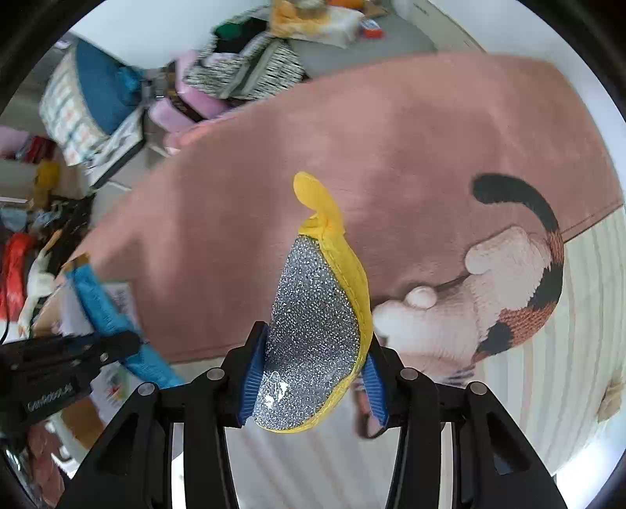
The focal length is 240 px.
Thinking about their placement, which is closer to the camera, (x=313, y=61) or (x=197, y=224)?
(x=197, y=224)

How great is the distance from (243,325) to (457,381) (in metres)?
0.190

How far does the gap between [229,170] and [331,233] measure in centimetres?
16.0

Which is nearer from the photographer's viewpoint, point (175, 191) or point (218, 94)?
point (175, 191)

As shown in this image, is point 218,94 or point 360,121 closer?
point 360,121

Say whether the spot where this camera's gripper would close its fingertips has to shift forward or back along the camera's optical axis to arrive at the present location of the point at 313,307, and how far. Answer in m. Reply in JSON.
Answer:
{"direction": "back", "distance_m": 0.044}

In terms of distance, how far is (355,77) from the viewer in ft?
0.568

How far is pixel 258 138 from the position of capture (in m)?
0.194

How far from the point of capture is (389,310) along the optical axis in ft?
0.557

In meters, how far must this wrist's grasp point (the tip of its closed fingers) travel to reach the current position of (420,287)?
0.090

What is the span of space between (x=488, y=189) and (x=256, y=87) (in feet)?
2.219

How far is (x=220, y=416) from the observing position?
55 millimetres

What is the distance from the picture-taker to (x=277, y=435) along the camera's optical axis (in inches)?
7.57

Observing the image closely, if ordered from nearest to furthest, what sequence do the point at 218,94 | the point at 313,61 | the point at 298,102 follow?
the point at 298,102 → the point at 313,61 → the point at 218,94

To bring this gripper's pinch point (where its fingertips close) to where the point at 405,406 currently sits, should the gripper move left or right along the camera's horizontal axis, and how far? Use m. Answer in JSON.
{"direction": "right", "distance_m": 0.027}

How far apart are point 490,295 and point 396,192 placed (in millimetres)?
111

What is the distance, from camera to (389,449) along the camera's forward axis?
16.8 centimetres

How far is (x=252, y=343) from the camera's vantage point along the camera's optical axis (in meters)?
0.088

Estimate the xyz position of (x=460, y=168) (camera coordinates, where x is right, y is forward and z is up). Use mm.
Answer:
(120, 155, 77)

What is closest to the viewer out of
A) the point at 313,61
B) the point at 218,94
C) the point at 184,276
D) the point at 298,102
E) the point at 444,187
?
the point at 444,187

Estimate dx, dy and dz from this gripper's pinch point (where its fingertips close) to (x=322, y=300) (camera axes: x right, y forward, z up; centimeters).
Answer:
(0.3, -4.4, 2.4)

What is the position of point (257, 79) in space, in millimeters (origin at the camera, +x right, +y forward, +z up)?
(-154, 538, 540)

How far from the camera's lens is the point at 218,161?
0.203 m

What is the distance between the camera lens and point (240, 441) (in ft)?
0.663

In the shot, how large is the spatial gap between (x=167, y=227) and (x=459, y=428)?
27.1 cm

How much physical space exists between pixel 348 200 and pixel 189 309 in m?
0.175

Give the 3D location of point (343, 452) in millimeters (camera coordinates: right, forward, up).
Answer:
(32, 178, -178)
